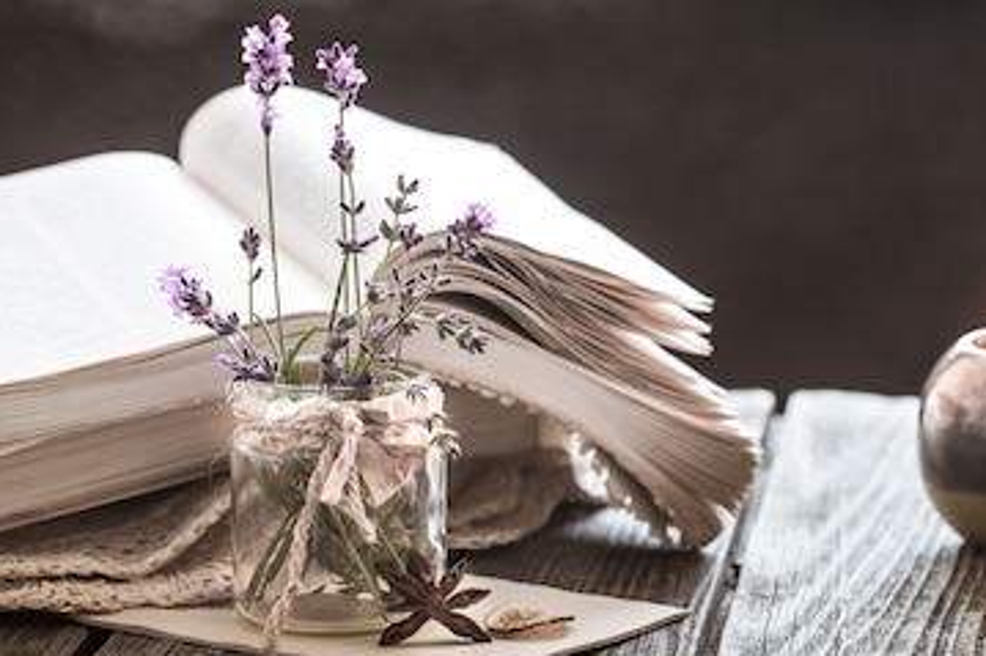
Question: Estimate how far from the lens the star anise at 432,602 is. Give it in centimeters. Format: JSON
Answer: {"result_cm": 86.8}

Question: Please report the distance between the lens and the glass jar vase at 333,500. Give it in centimeters. Format: JSON
Answer: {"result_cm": 85.1}

Question: The point at 221,273: more than 200cm from the lens or not? Format: JSON
Answer: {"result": false}

Question: Estimate, in the real 3D scene, the distance from the star anise at 432,602 to the paper card at 432,640. Give it in centimeters. Format: JSON
Answer: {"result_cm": 1.0}

